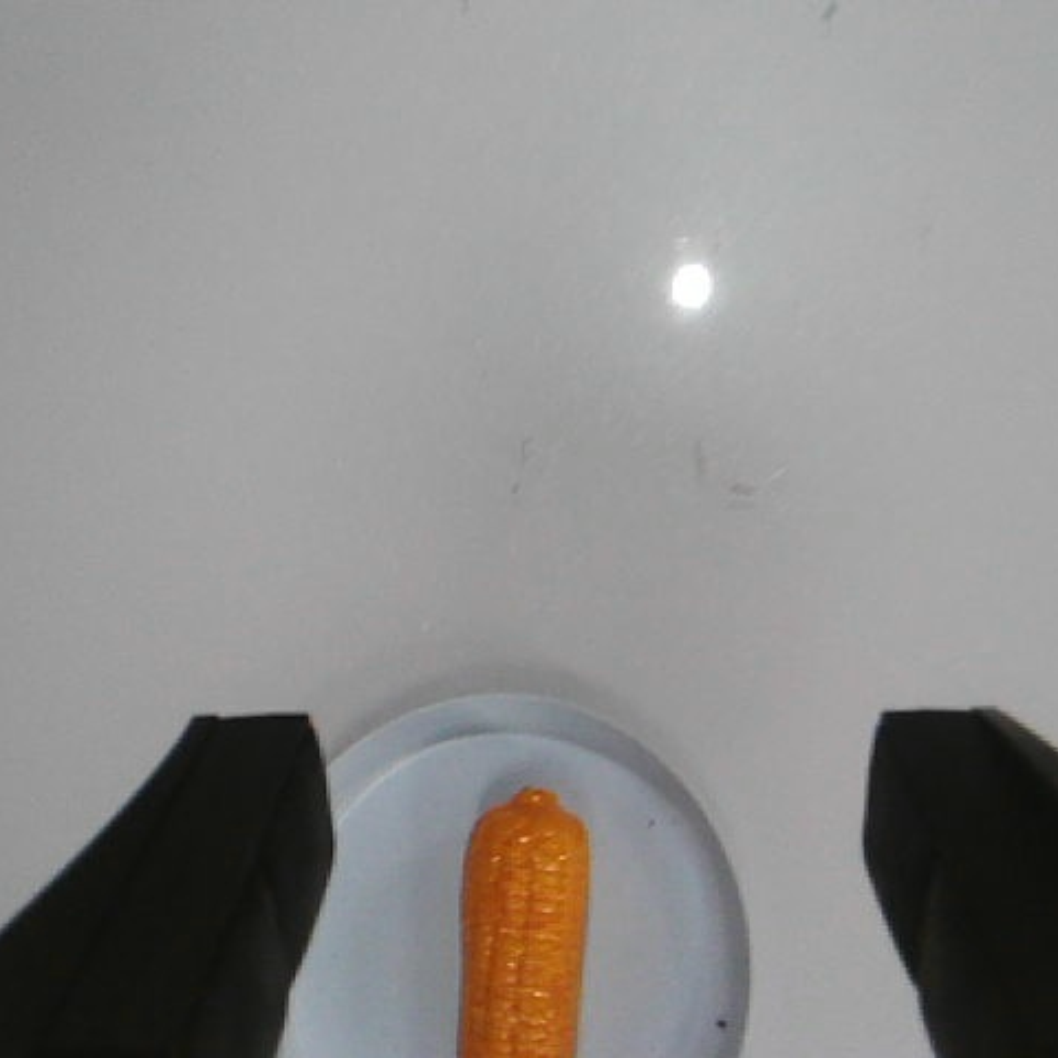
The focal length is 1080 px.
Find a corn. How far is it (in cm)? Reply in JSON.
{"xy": [525, 860], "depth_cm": 36.1}
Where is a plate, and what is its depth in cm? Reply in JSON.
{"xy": [668, 935], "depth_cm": 39.1}
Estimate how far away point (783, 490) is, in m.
0.43
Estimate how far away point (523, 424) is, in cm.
44.6
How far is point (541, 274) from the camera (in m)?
0.46
